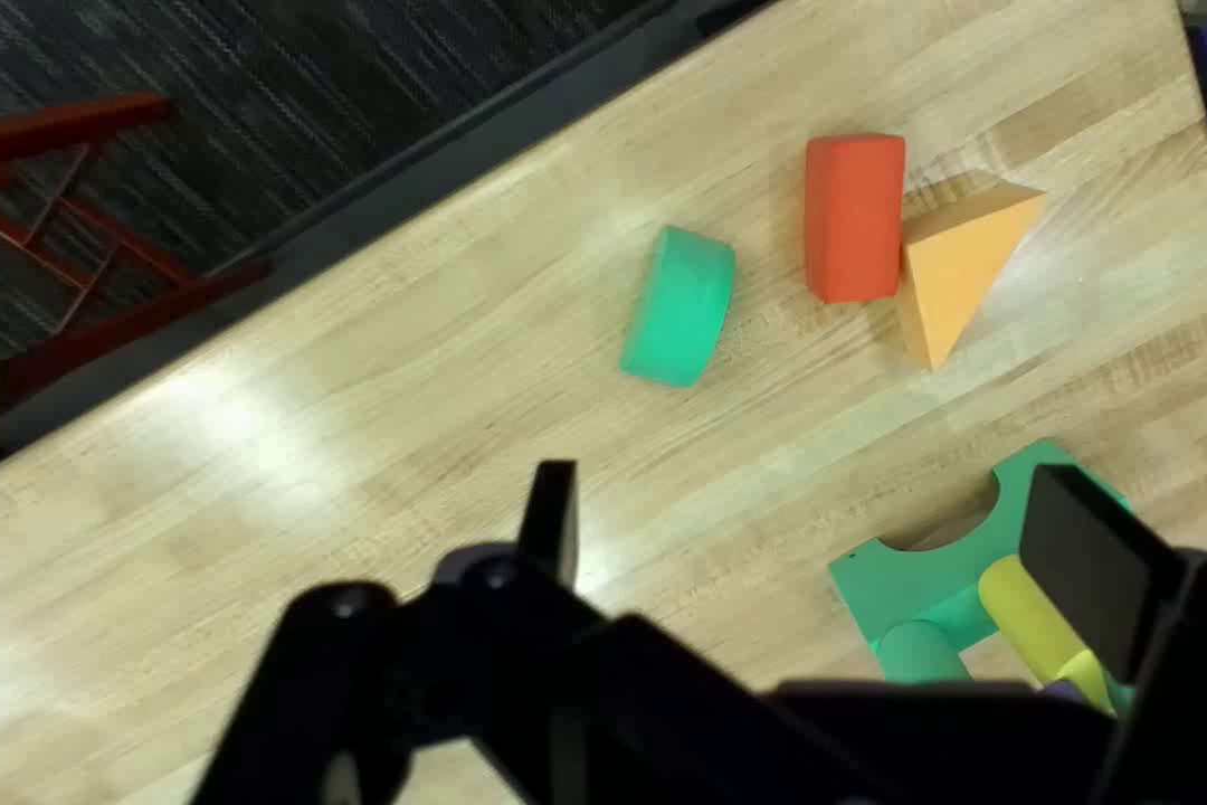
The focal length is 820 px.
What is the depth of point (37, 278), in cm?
132.5
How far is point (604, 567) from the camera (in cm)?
49.0
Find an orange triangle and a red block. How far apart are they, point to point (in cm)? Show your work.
Orange triangle: at (962, 238), depth ≈ 39.6 cm
Red block: at (854, 163), depth ≈ 37.6 cm
Gap across the image ≈ 6.5 cm
Depth gap = 39.6 − 37.6 = 2.0 cm
Total distance = √(gap across the image² + depth gap²) = √(6.5² + 2.0²) = 6.8 cm
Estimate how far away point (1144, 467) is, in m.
0.51
